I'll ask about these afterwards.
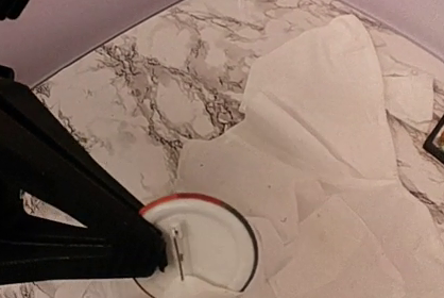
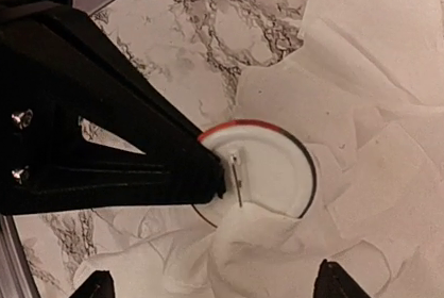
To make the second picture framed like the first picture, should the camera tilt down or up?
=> up
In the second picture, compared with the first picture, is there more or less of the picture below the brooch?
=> more
